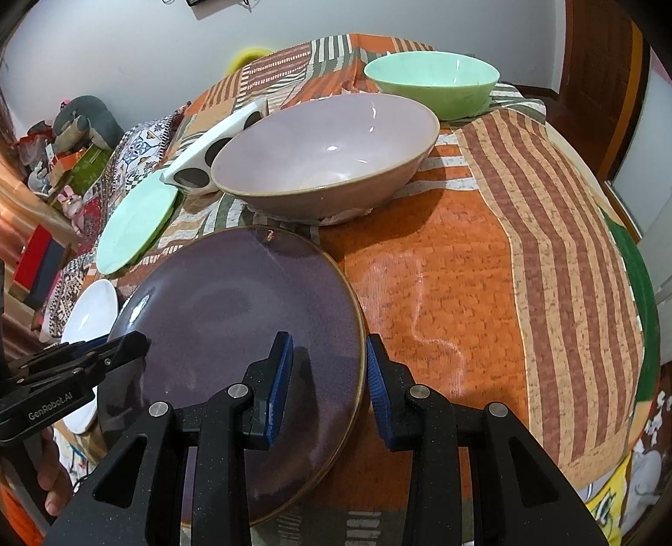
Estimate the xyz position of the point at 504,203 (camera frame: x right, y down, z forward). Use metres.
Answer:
(0.111, -0.046, 0.145)

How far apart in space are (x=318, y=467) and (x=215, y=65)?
1.60 metres

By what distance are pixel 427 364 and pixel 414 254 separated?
6.0 centimetres

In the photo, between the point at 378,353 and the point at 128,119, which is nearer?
the point at 378,353

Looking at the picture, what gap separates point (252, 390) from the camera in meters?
0.08

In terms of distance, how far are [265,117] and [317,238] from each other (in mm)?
132

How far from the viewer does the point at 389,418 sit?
7.0cm

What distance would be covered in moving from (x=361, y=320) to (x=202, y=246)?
13.1 cm

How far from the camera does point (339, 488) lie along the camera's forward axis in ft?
0.29

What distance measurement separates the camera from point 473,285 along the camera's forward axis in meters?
0.13

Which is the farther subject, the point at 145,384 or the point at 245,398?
the point at 145,384

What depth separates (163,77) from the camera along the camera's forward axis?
92.0 centimetres

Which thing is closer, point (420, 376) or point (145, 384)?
point (420, 376)

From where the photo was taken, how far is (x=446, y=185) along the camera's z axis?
0.533 feet

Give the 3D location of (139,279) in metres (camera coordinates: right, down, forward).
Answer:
(-0.206, 0.005, 0.224)

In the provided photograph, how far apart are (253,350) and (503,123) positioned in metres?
0.26

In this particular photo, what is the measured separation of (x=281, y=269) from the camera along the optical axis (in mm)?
151

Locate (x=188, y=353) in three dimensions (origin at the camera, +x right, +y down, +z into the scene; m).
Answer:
(-0.093, 0.051, 0.144)

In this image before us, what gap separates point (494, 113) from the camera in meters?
0.18

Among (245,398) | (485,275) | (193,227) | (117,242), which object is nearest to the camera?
(245,398)

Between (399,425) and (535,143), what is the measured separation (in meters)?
0.25

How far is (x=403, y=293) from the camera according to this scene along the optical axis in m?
0.13

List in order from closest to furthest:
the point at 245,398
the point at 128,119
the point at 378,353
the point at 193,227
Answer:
the point at 245,398 → the point at 378,353 → the point at 193,227 → the point at 128,119
